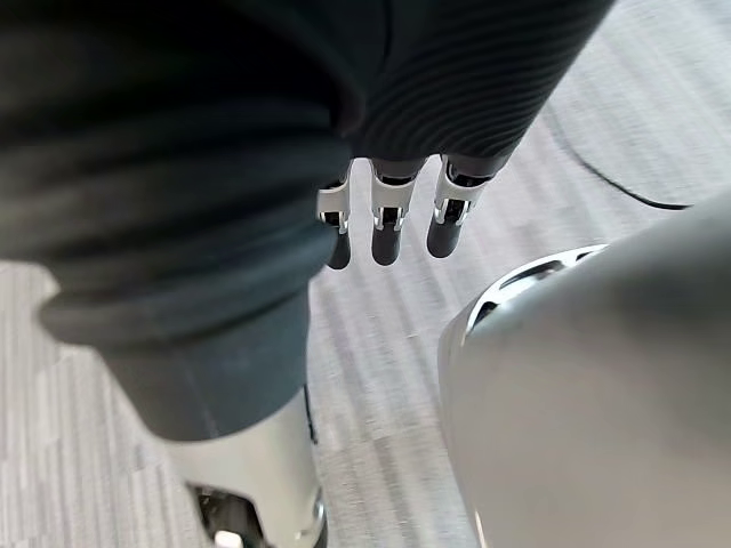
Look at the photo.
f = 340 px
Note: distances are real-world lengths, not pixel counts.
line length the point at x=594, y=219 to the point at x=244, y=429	59 cm
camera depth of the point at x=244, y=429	6 cm
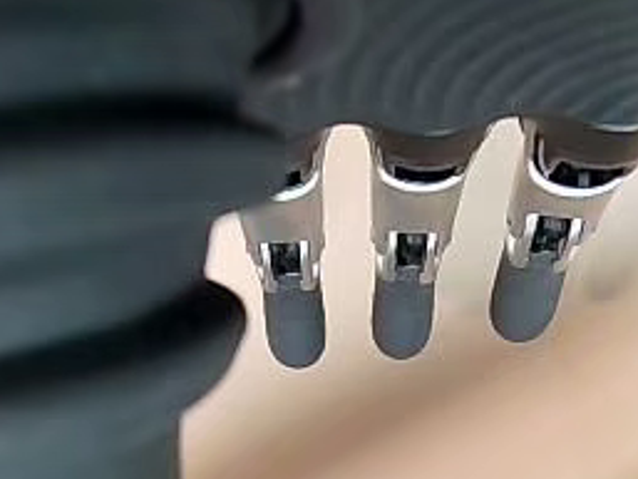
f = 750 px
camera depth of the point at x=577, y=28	8 cm
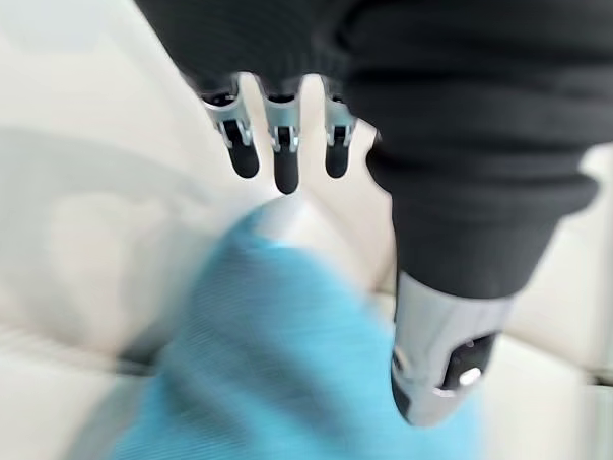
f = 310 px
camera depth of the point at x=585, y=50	4 cm
